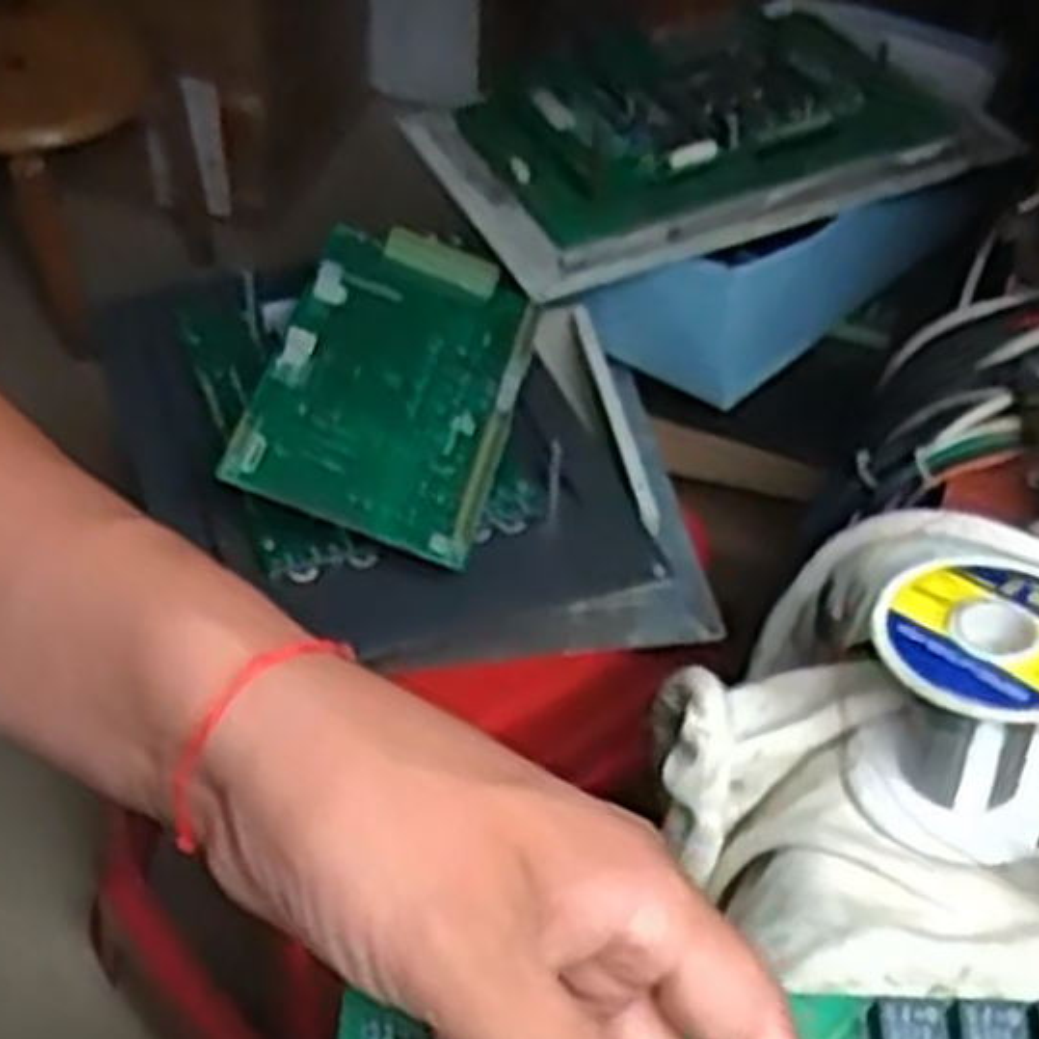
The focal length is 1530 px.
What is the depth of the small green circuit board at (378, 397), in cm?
74.5
